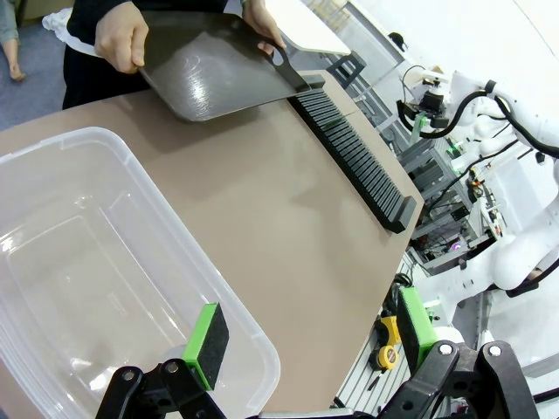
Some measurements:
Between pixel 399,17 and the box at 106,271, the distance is 149.4 inches.
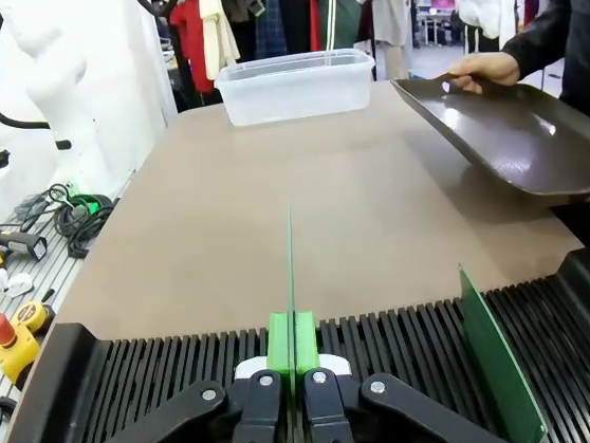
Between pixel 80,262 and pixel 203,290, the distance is 17.9 inches.
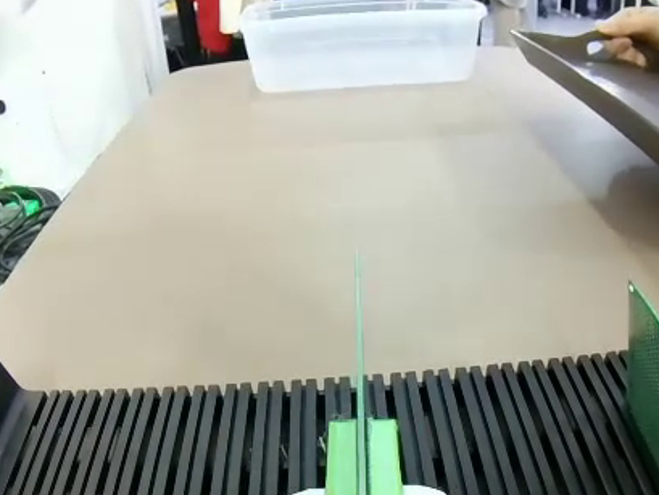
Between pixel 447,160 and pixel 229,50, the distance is 66.2 inches.
